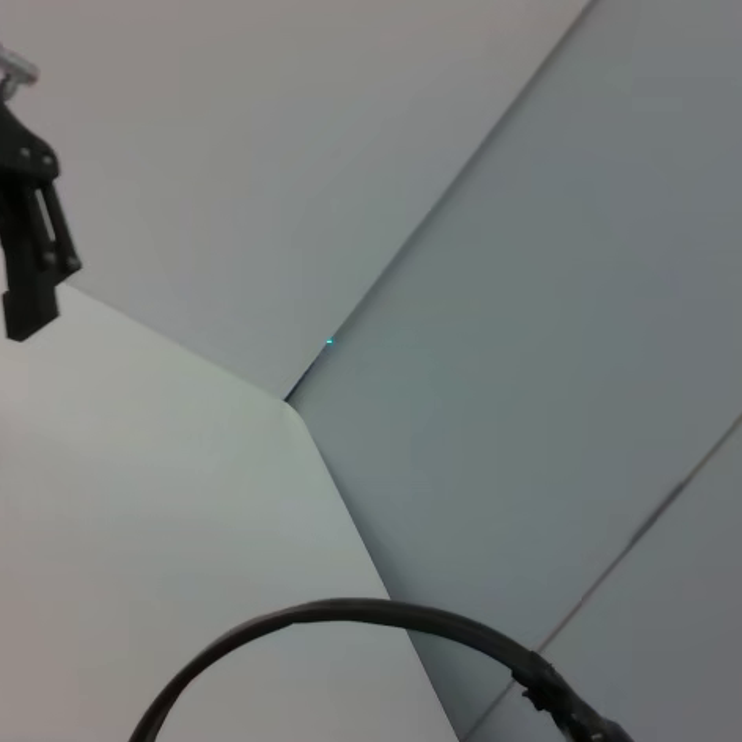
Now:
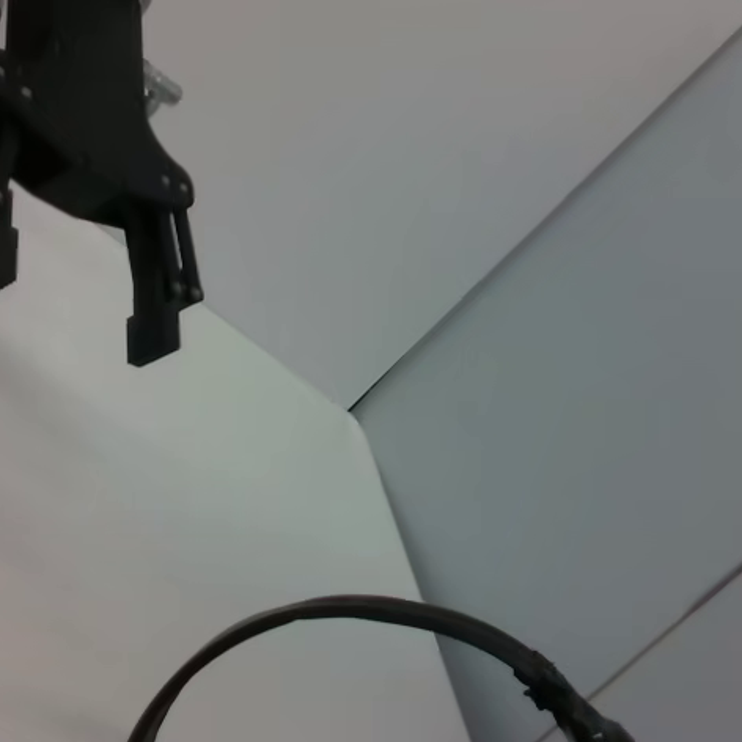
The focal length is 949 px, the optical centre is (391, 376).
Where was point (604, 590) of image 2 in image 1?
[550, 537]
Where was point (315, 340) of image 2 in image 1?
[242, 336]
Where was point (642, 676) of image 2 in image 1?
[595, 614]
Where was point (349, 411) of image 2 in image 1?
[286, 401]
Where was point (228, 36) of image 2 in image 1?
[109, 40]
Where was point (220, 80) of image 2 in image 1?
[108, 86]
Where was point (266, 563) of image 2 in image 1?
[213, 557]
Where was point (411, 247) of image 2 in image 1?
[324, 232]
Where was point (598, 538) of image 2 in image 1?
[539, 488]
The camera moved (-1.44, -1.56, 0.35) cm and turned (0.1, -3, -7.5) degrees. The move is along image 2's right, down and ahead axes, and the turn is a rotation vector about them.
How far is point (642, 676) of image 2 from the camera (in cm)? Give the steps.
Match in image 1: (595, 614)
Lens distortion: small
Without the rotation = (595, 614) rotated by (-0.1, 3, 7.5) degrees = (614, 647)
Disparity in y = 647 - 676 = -29 px
Pixels from centre = 647 - 376 = 271 px
Depth = (focal length * move down - pixels from centre * move ahead) / disparity = (949 * (-1.56) - 271 * 0.35) / (-29) = (-1480.44 - 94.85) / (-29) = -1575.29 / (-29) = 54.3 cm
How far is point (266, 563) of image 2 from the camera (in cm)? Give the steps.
Match in image 1: (213, 557)
Lens distortion: small
Without the rotation = (213, 557) rotated by (-0.1, 3, 7.5) degrees = (242, 536)
Disparity in y = 536 - 563 = -27 px
Pixels from centre = 536 - 376 = 160 px
Depth = (focal length * move down - pixels from centre * move ahead) / disparity = (949 * (-1.56) - 160 * 0.35) / (-27) = (-1480.44 - 56) / (-27) = -1536.44 / (-27) = 56.9 cm
